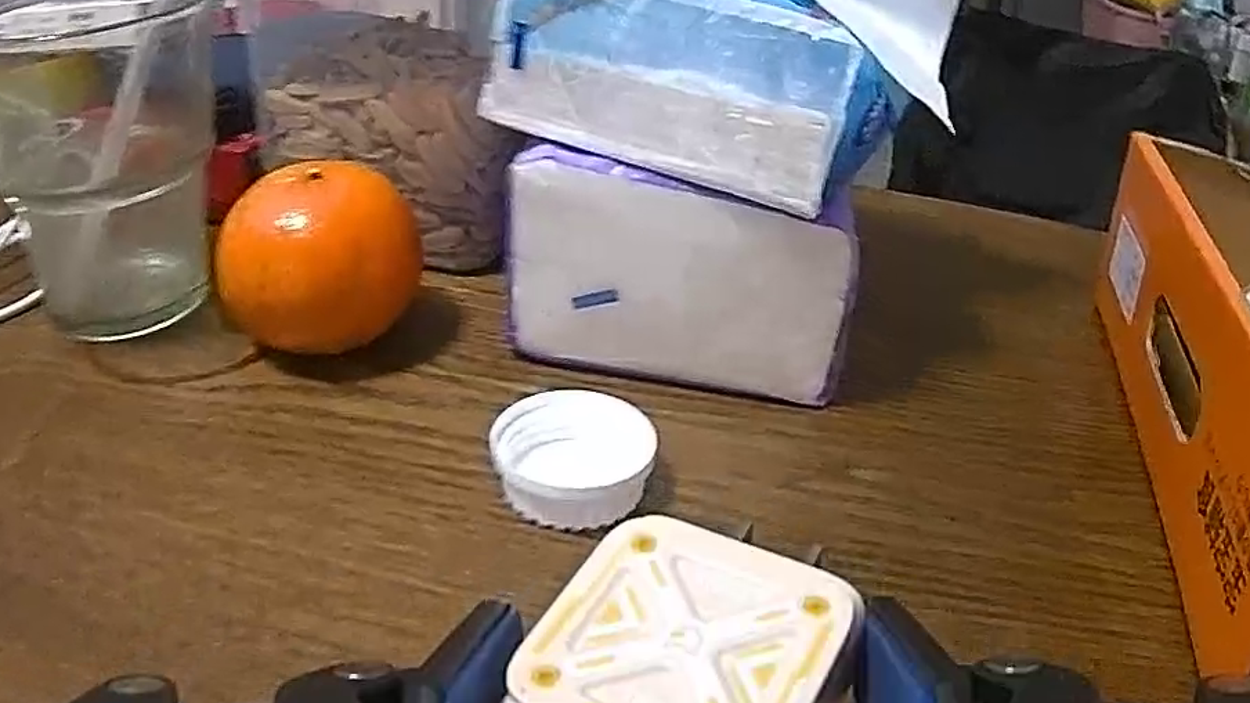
Q1. From the camera's view, a person staring at the white bottle cap at (575,460) hears 'look at the straw at (127,103)'. Which way do they turn, left or right?
A) left
B) right
A1. A

Q2. If the straw at (127,103) stays put and the white bottle cap at (575,460) is nudged so they separate, which way is the white bottle cap at (575,460) nudged, left or right, as the camera sees it?
A) left
B) right
A2. B

Q3. If you spun the picture half a turn, which of the straw at (127,103) or the white bottle cap at (575,460) would sit higher in the frame?
A) the white bottle cap
B) the straw
A3. A

